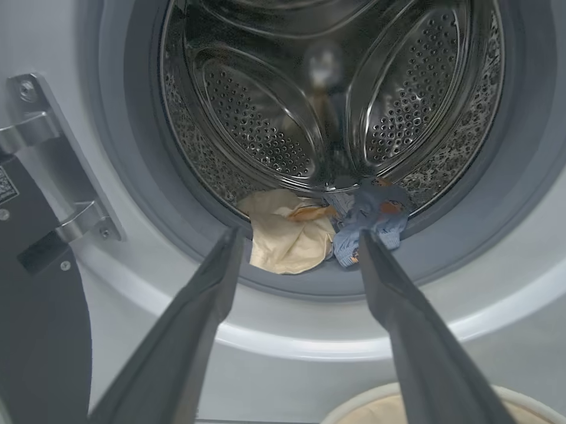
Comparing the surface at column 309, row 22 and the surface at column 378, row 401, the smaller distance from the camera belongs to the surface at column 378, row 401.
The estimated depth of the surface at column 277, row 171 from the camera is 624 millimeters.
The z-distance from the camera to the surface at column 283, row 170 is 628 millimeters.
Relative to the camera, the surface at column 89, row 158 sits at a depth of 230 millimeters.
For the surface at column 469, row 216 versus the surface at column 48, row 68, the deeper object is the surface at column 469, row 216.
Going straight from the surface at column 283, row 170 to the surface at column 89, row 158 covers 427 millimeters.
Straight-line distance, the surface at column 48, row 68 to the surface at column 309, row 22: 367 millimeters.
